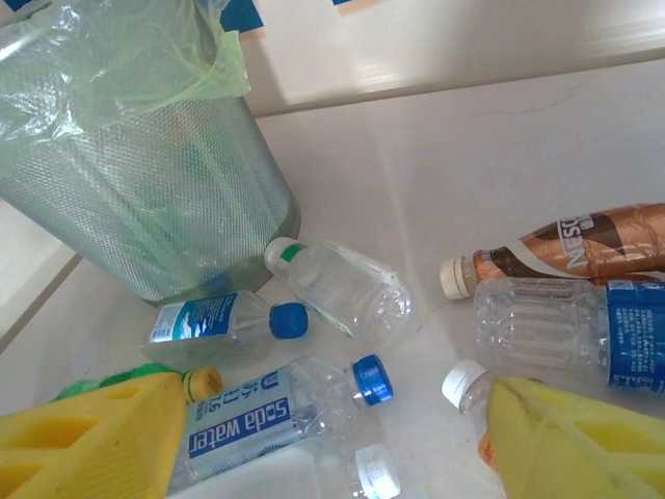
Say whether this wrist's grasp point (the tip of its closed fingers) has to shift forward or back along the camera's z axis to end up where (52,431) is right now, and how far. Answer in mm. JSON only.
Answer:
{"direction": "back", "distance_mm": 23}

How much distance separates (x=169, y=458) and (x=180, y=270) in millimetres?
313

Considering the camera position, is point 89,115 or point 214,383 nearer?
point 89,115

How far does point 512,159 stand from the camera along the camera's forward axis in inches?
16.30

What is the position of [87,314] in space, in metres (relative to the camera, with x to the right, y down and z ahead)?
(-0.317, 0.085, 0.530)

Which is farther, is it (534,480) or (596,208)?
(596,208)

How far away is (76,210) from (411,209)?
303 mm

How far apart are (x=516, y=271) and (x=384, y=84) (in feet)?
1.374

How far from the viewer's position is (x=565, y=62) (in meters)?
0.492

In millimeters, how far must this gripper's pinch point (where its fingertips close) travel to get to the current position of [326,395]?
193

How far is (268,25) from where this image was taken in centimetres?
60.9

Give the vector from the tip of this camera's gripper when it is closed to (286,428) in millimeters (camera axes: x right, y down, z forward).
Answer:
(-30, 82, 168)

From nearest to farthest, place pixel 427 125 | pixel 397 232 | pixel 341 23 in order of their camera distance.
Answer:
pixel 397 232 → pixel 427 125 → pixel 341 23

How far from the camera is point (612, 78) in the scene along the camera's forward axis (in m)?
0.435

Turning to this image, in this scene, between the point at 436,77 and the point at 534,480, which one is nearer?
the point at 534,480

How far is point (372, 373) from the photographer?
276 mm

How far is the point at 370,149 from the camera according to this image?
1.723 feet

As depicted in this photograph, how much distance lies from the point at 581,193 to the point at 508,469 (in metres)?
0.341

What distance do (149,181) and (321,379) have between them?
0.654ft

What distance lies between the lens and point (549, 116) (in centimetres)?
43.4

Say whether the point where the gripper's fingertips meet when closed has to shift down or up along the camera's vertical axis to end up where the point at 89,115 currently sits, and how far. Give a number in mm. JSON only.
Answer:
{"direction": "up", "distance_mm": 120}

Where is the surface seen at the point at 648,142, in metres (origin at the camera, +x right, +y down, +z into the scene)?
(0.286, -0.096, 0.363)

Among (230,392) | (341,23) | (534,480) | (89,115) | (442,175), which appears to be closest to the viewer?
(534,480)

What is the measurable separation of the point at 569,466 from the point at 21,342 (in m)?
0.673

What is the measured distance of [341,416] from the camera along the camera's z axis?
10.82 inches

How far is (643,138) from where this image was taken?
368 mm

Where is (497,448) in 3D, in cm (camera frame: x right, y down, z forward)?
(3.7, 4.4, 8.9)
